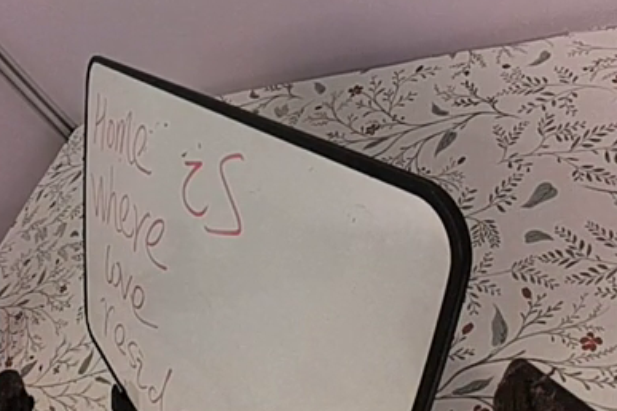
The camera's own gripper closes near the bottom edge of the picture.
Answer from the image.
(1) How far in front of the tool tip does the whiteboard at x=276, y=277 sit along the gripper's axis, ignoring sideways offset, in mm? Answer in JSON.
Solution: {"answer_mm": 129}
